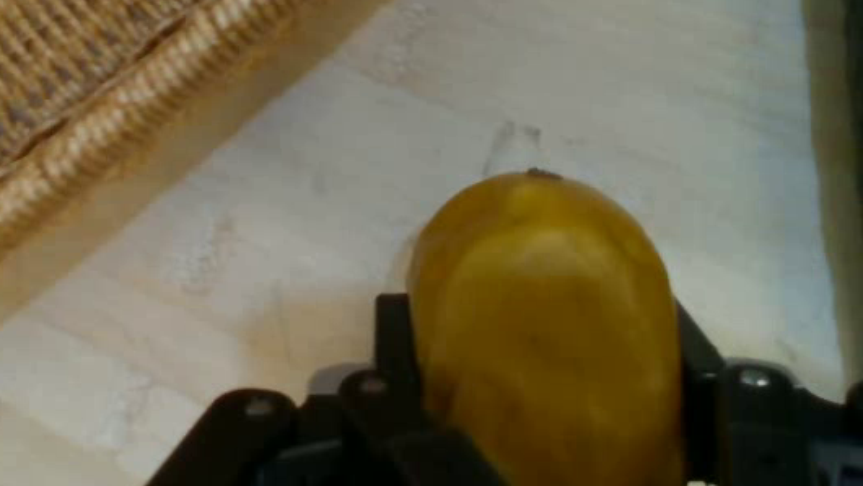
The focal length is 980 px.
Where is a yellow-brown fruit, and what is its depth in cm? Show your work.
Position in the image: (543, 304)
Endpoints: (417, 344), (675, 330)
Size in the image = √((675 - 417)² + (344 - 330)²) = 258 px
Real size ≈ 3.9 cm
Depth = focal length × real size / size in the image = 980 × 3.9 / 258 = 14.8 cm
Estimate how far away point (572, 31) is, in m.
0.251
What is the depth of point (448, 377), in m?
0.152
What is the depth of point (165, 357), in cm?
25.9
